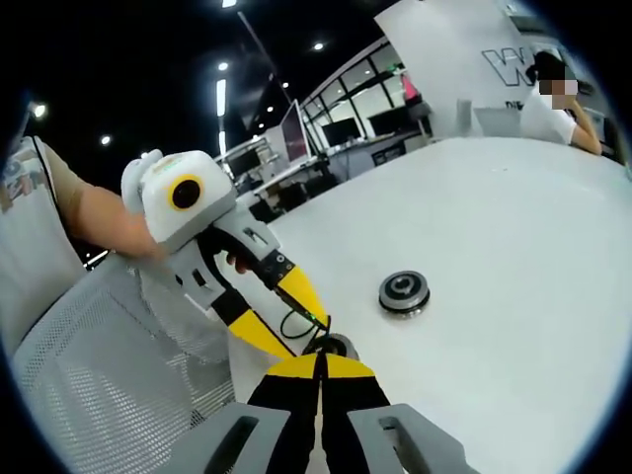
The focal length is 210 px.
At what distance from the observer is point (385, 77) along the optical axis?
92.31 inches

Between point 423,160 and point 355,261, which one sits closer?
point 355,261

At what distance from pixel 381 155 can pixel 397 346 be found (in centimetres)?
210.6

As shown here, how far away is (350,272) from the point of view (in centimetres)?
24.3

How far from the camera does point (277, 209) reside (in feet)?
11.584

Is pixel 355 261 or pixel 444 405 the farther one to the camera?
pixel 355 261

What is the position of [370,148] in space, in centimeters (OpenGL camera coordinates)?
(51.2, 100.0, -182.9)

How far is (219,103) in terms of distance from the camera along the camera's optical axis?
7.826 ft

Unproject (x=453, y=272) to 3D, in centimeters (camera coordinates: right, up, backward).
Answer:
(13.0, -2.1, -17.0)

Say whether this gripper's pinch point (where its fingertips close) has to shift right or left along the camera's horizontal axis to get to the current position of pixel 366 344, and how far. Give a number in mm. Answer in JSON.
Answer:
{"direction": "right", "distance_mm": 34}

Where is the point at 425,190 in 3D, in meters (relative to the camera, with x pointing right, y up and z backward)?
(0.210, 0.119, -0.362)

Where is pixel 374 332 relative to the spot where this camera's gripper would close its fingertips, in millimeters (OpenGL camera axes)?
(42, -5, -32)

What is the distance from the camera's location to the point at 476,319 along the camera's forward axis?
0.392 ft

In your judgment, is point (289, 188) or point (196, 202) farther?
point (289, 188)

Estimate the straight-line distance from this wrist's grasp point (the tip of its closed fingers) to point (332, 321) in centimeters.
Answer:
6.3

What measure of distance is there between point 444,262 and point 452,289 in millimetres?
41

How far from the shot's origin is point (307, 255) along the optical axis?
0.323m

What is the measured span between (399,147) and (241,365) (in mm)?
2271

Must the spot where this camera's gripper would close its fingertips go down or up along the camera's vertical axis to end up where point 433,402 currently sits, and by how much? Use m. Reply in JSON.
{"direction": "down", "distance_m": 0.031}

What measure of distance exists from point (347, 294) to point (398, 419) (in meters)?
0.167

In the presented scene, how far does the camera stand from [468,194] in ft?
0.922

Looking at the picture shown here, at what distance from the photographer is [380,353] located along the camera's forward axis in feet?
0.454

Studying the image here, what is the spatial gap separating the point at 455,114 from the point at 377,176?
6.279ft

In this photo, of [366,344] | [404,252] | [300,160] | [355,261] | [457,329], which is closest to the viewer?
[457,329]

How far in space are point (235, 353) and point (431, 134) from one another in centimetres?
262.4

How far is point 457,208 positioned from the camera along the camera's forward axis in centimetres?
25.7

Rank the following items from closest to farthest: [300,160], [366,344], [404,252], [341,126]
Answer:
[366,344] < [404,252] < [300,160] < [341,126]
